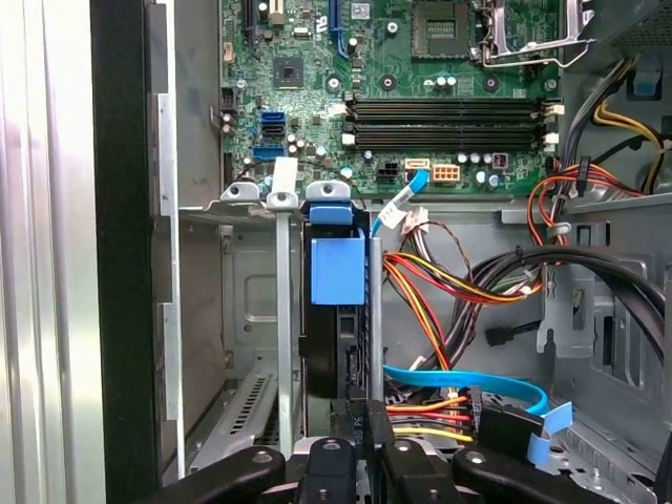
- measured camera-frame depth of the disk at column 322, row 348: 0.168 m
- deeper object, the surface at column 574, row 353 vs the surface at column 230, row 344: the surface at column 230, row 344
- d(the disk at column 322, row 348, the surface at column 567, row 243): 0.206 m
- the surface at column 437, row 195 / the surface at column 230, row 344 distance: 0.193 m
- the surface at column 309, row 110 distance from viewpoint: 0.297 m
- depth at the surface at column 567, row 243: 0.283 m
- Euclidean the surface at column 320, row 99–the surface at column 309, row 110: 0.012 m
